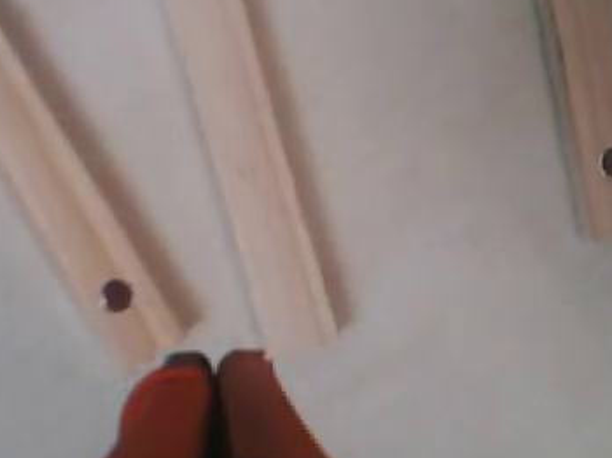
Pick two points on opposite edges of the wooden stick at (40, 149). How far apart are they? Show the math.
Actual size ≈ 1.7 cm
Edge pixels: (2, 173), (63, 135)
Apparent size = √((63 − 2)² + (173 − 135)²) = 72 px
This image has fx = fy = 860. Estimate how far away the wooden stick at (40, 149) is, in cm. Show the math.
Depth = focal length × actual size ÷ apparent size = 860 × 1.7 ÷ 72 = 20.3 cm
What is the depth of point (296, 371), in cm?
21.0
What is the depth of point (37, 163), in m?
0.203
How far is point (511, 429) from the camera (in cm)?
21.4
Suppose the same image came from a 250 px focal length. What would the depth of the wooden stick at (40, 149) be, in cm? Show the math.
Depth = focal length × actual size ÷ apparent size = 250 × 1.7 ÷ 72 = 5.9 cm
